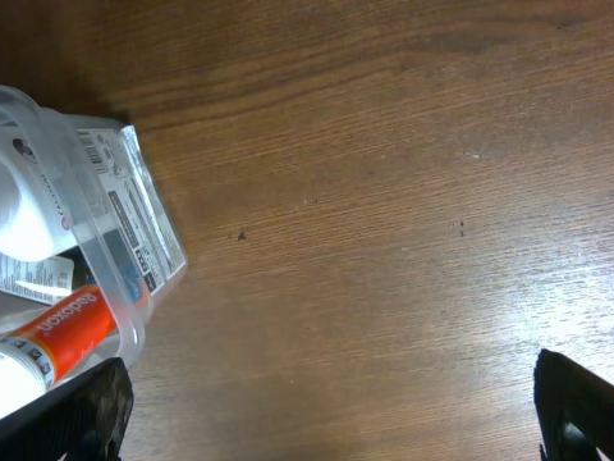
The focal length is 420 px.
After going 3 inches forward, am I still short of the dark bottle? yes
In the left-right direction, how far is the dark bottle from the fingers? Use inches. 6.6 inches left
